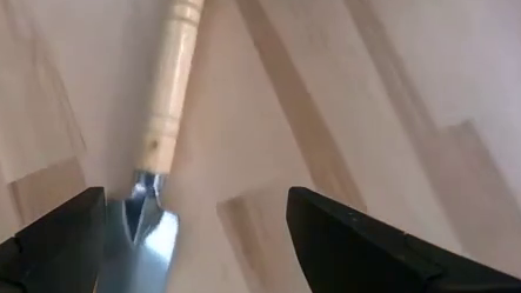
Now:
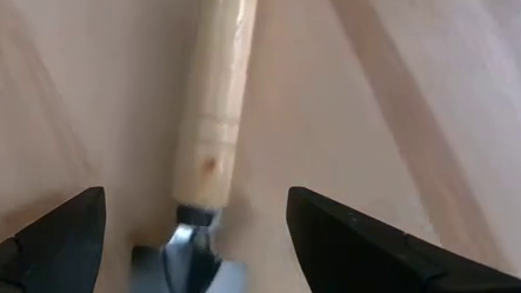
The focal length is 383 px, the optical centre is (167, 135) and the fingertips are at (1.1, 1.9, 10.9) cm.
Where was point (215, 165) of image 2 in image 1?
[158, 145]
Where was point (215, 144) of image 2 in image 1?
[159, 131]
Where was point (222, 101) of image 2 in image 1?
[166, 105]
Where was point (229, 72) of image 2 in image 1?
[171, 86]
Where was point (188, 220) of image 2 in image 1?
[140, 180]
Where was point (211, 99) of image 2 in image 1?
[157, 103]
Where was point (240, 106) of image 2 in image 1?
[180, 108]
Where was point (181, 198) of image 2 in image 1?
[137, 166]
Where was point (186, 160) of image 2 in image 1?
[141, 141]
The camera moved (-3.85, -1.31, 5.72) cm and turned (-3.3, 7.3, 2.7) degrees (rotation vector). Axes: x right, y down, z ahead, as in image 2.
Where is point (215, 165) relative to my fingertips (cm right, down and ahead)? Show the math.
Same point in image 1: (158, 145)
Lens distortion: small
Corrected for the turn = (158, 145) rotated by (3.3, -7.3, -2.7) degrees = (109, 124)
Shift in x = 109 − 215 = -106 px
Pixels from centre = 109 − 167 = -58 px
Depth = (focal length × move right − pixels from centre × move ahead) ÷ shift = (383 × (-3.85) − (-58) × 5.72) ÷ (-106) = (-1474.55 − (-331.76)) ÷ (-106) = -1142.79 ÷ (-106) = 10.8 cm
Right of the camera = (x − centre x) × depth ÷ focal length = (215 − 167) × 10.8 ÷ 383 = 1.4 cm
Down from the camera = (y − centre y) × depth ÷ focal length = (165 − 135) × 10.8 ÷ 383 = 0.8 cm
Offset = (right, down, depth) − fingertips = (1.4, 0.8, 10.8) − (1.1, 1.9, 10.9) = (0.3, -1.1, -0.1) cm
Is that point where the fingertips would close? yes
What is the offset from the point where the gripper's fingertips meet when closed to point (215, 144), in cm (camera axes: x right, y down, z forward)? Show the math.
Same point in image 1: (159, 131)
Lens distortion: small
Corrected for the turn = (159, 131) rotated by (3.3, -7.3, -2.7) degrees = (109, 110)
Shift in x = 109 − 215 = -106 px
Pixels from centre = 109 − 167 = -58 px
Depth = (focal length × move right − pixels from centre × move ahead) ÷ shift = (383 × (-3.85) − (-58) × 5.72) ÷ (-106) = (-1474.55 − (-331.76)) ÷ (-106) = -1142.79 ÷ (-106) = 10.8 cm
Right of the camera = (x − centre x) × depth ÷ focal length = (215 − 167) × 10.8 ÷ 383 = 1.4 cm
Down from the camera = (y − centre y) × depth ÷ focal length = (144 − 135) × 10.8 ÷ 383 = 0.3 cm
Offset = (right, down, depth) − fingertips = (1.4, 0.3, 10.8) − (1.1, 1.9, 10.9) = (0.3, -1.6, -0.1) cm
Is that point where the fingertips would close? maybe
